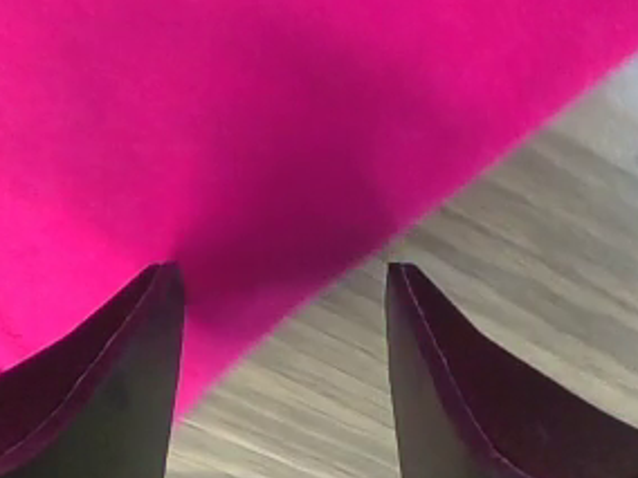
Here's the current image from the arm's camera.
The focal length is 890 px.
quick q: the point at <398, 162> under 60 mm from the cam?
nope
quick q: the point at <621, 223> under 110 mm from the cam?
nope
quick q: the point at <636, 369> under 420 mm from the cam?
yep
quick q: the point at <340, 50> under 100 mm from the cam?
nope
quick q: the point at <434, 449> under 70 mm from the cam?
nope
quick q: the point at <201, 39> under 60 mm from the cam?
nope
